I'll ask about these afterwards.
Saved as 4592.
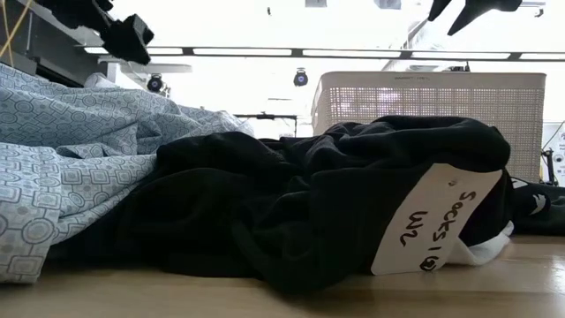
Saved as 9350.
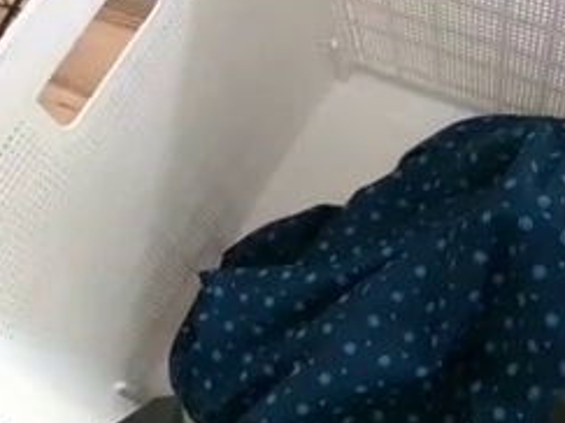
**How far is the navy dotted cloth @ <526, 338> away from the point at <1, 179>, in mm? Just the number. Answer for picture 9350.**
220

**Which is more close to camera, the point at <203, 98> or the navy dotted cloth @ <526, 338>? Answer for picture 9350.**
navy dotted cloth @ <526, 338>

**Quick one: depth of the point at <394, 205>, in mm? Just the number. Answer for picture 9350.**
376

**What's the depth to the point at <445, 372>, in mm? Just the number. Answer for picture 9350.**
302

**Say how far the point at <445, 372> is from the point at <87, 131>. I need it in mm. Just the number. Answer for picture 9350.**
190

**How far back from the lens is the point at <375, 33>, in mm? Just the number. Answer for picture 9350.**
463

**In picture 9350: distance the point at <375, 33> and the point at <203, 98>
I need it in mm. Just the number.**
121

